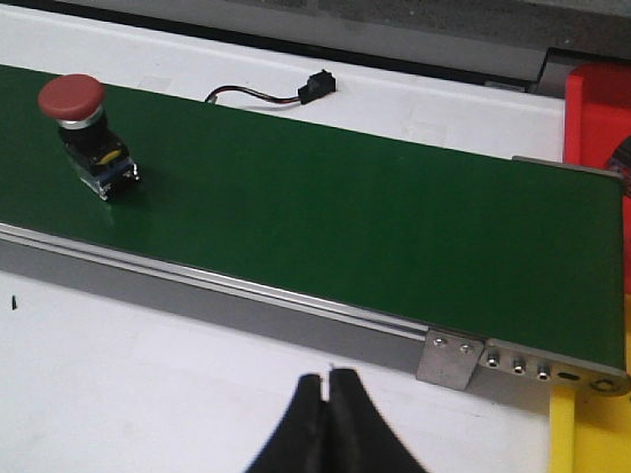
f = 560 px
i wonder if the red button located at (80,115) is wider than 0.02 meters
Yes
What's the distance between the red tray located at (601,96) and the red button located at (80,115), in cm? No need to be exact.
Approximately 45 centimeters
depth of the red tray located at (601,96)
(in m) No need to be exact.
Approximately 0.53 meters
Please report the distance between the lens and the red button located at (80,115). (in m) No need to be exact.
Approximately 0.34 meters
